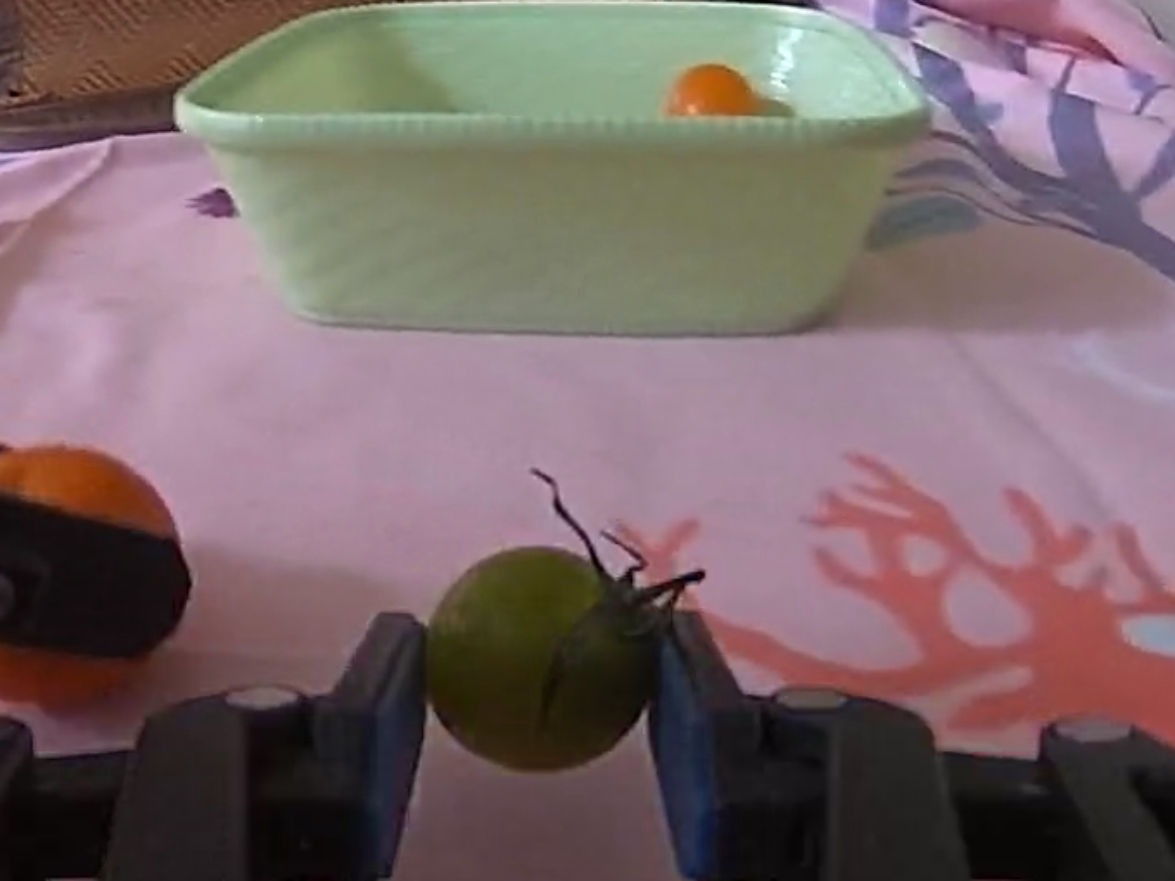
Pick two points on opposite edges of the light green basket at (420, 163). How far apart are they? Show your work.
Physical size ≈ 14.5 cm
Edges: (220, 167), (895, 167)
Size in the image = 895 - 220 = 675 px
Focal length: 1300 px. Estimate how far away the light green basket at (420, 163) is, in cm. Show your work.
Distance = focal length · physical size / size in the image = 1300 · 14.5 / 675 = 27.9 cm
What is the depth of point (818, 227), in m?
0.27
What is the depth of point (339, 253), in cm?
28.3
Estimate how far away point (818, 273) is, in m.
0.28
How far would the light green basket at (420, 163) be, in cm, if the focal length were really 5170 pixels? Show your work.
Distance = focal length · physical size / size in the image = 5170 · 14.5 / 675 = 111.1 cm
